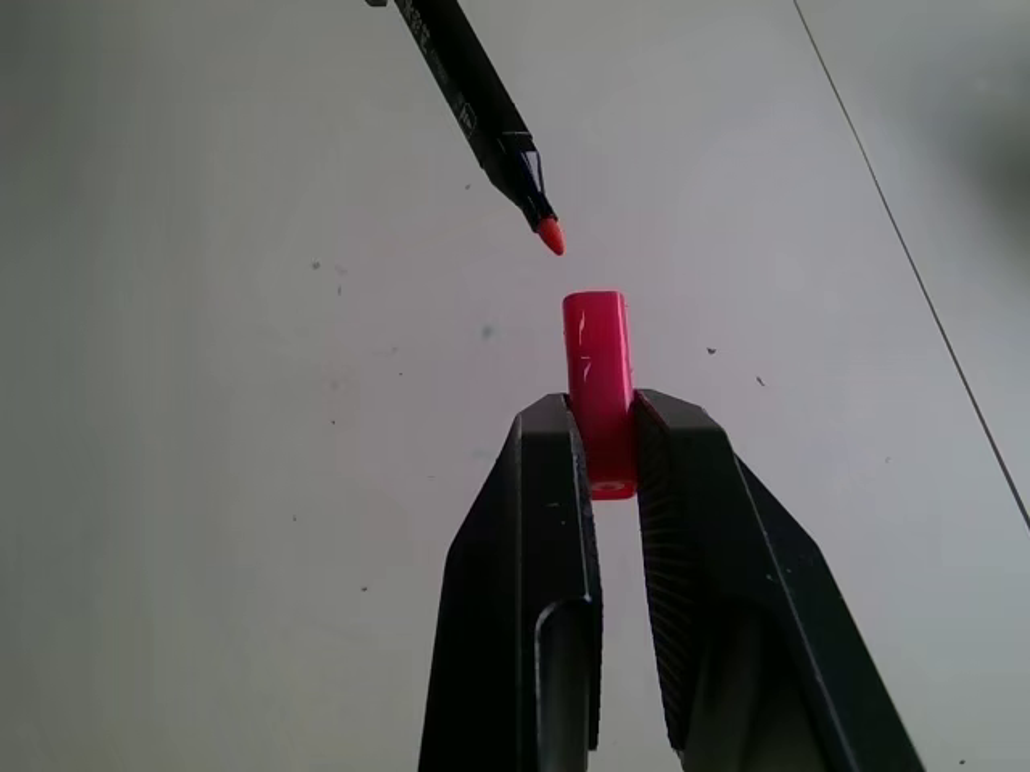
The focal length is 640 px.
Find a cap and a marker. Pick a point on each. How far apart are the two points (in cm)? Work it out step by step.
Cap: pixel (597, 365), depth ~ 10.1 cm
Marker: pixel (485, 121), depth ~ 11.8 cm
Gap across the image ~ 5.0 cm
Depth gap = 11.8 - 10.1 = 1.7 cm
Straight-line distance = sqrt(gap across the image**2 + depth gap**2) = sqrt(5.0**2 + 1.7**2) = 5.3 cm
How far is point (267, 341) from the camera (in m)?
0.174
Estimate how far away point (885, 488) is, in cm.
21.9
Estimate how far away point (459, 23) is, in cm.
12.9
